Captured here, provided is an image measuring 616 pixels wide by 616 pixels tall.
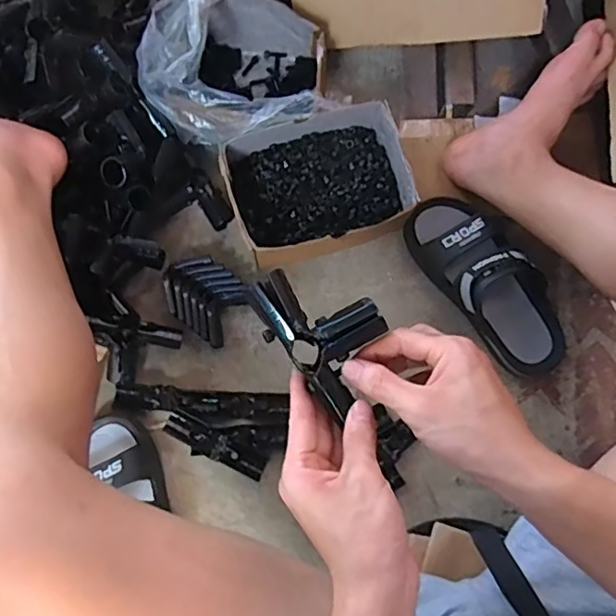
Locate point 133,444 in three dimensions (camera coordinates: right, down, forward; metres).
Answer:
(-0.207, 0.162, 0.654)

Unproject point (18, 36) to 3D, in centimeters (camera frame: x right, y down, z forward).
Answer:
(-33.4, -31.4, 62.0)

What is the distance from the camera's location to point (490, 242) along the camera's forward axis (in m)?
0.722

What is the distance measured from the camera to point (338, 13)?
2.341 feet

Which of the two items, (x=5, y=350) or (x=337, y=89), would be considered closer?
(x=5, y=350)

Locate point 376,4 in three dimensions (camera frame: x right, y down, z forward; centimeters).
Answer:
(8.7, -38.6, 70.0)

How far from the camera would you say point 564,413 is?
710 mm

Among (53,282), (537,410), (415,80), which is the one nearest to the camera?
(53,282)

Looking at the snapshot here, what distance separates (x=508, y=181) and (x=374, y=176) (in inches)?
6.23

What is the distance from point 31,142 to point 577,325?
69.5 cm

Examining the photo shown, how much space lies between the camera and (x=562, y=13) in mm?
726

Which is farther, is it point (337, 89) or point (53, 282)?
point (337, 89)

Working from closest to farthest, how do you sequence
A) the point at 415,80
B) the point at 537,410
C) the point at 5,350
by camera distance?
the point at 5,350 → the point at 537,410 → the point at 415,80

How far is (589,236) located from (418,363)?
304mm

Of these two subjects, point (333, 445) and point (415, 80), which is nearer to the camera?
point (333, 445)

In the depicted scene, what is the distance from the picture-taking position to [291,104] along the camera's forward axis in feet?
2.114

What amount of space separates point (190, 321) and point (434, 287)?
31.4 cm

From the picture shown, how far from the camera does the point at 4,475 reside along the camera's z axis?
41.7cm

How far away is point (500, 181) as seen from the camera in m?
0.670

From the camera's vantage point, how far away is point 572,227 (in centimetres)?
60.4

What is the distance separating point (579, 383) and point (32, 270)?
649 mm

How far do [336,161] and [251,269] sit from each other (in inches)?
6.93

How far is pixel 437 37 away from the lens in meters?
0.713
